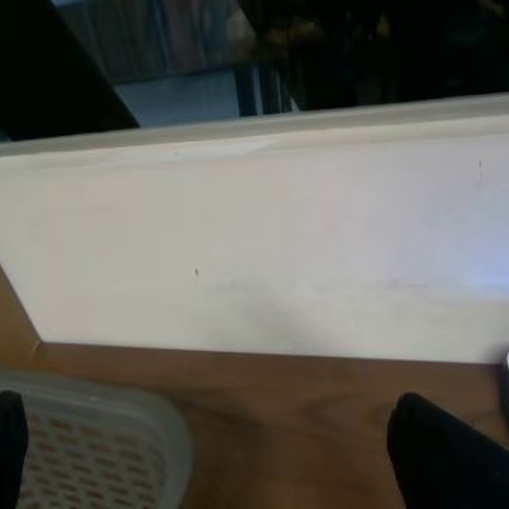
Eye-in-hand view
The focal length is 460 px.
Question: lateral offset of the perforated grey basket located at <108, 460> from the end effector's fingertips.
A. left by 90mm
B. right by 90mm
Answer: A

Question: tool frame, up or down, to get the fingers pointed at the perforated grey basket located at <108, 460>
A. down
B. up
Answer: A

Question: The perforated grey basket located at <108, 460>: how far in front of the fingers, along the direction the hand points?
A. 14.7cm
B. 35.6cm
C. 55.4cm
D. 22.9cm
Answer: D

